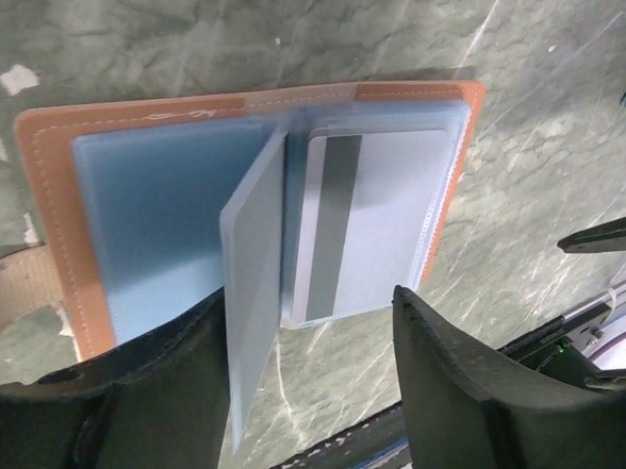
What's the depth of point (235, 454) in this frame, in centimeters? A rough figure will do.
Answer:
roughly 26 centimeters
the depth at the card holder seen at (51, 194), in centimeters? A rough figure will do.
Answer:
roughly 13 centimeters
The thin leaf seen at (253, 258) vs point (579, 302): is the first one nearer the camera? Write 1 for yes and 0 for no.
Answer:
1
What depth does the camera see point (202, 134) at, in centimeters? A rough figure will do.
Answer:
roughly 14 centimeters
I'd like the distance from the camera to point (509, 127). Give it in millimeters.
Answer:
roughly 216 millimeters
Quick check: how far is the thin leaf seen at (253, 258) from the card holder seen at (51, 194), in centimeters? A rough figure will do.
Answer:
roughly 6 centimeters
